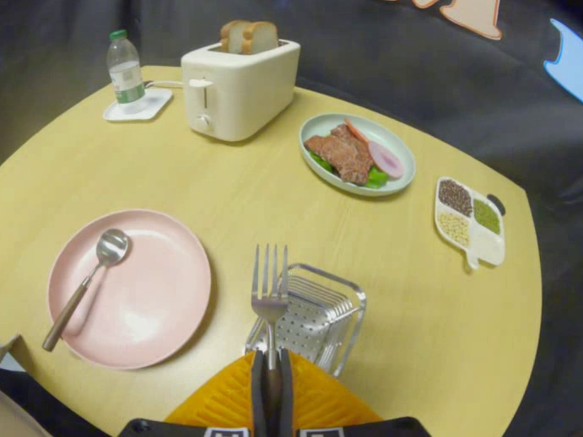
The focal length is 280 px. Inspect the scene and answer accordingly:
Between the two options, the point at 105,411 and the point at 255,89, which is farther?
the point at 255,89

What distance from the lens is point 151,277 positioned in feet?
0.93

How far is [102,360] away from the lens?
19.9 cm

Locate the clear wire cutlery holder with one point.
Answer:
(321,315)

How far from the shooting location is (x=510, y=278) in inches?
14.21

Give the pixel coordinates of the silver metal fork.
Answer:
(271, 289)

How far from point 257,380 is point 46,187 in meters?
0.51

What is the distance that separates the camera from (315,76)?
0.63 meters

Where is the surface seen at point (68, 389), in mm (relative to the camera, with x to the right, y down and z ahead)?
(-268, 226, 181)

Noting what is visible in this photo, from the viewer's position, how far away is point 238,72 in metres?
0.32

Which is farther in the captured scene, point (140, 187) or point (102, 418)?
point (140, 187)

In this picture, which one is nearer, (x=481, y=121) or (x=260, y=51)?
(x=260, y=51)

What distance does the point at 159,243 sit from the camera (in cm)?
31.0

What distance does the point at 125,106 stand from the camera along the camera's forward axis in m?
0.46

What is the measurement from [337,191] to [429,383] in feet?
1.10

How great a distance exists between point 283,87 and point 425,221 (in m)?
0.35

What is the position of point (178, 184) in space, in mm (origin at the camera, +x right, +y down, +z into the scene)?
(-165, -61, 380)

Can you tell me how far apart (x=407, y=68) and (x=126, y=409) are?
33.51 inches

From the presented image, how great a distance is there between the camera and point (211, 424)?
64 mm
